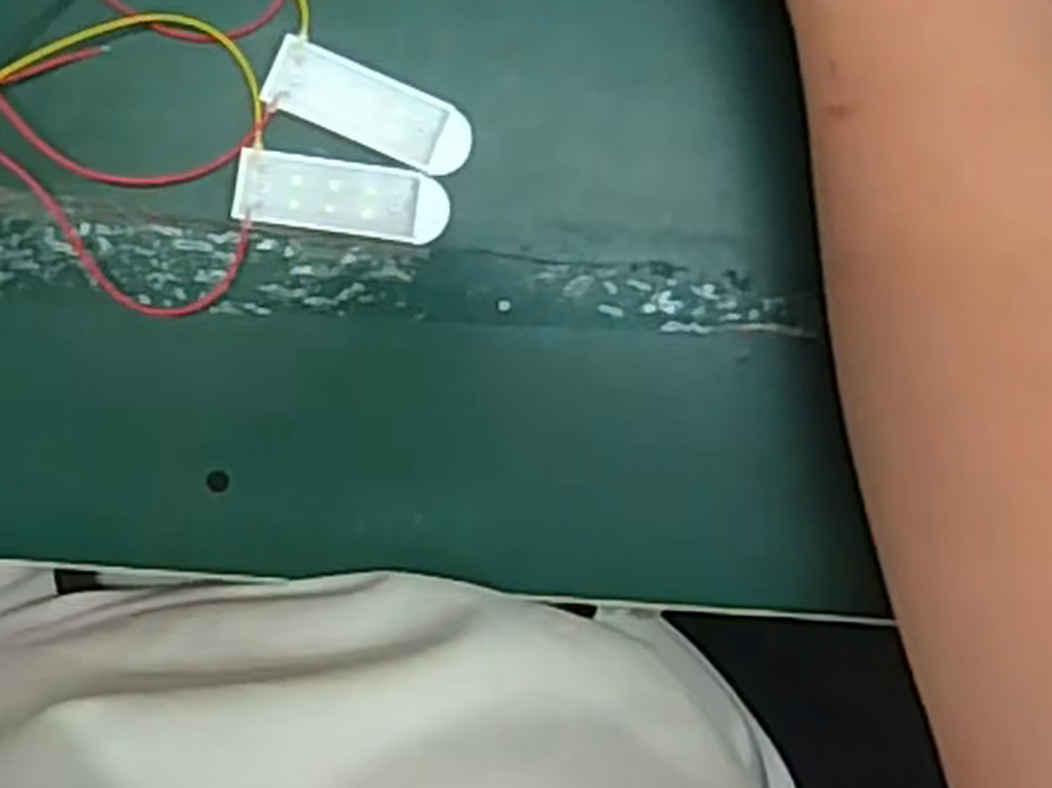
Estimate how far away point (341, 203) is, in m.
0.34
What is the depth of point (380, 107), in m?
0.34
